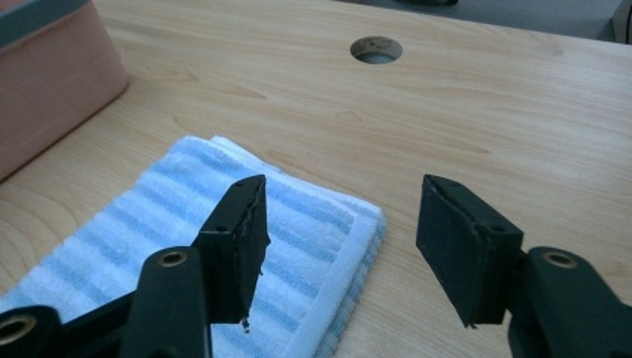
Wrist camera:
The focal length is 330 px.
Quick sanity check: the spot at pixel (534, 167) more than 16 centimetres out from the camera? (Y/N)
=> Y.
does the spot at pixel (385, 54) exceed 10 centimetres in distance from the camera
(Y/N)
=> Y.
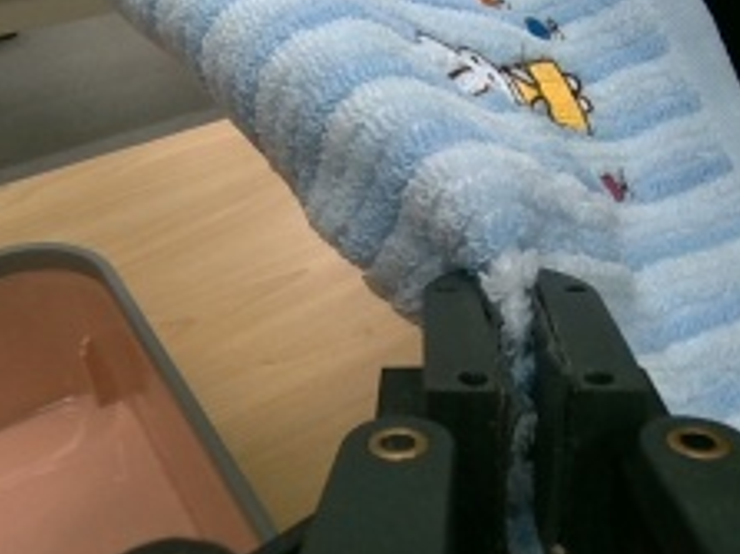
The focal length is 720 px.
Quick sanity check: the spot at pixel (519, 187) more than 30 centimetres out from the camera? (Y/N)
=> N.
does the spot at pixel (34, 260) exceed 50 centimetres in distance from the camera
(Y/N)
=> N.
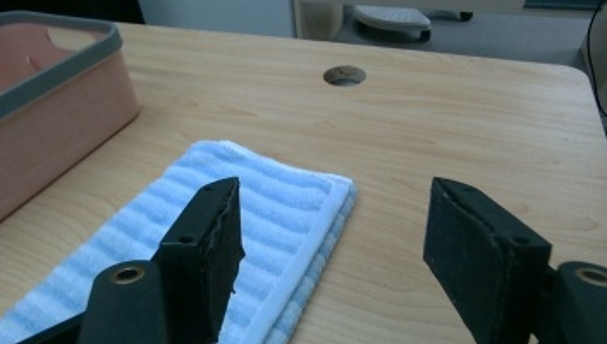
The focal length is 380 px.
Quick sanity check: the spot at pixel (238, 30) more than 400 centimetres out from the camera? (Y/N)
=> N.
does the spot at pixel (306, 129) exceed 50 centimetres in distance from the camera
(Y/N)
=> N.
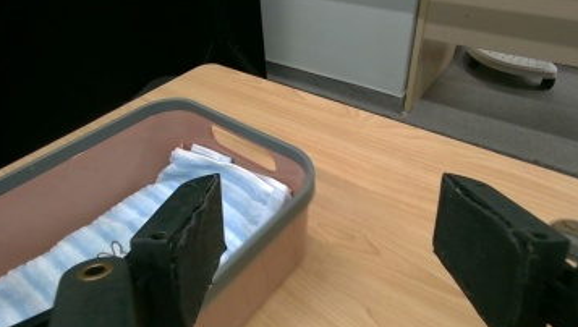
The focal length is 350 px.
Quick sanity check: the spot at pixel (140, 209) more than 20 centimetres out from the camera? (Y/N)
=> Y.
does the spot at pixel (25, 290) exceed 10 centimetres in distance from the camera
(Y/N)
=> Y.
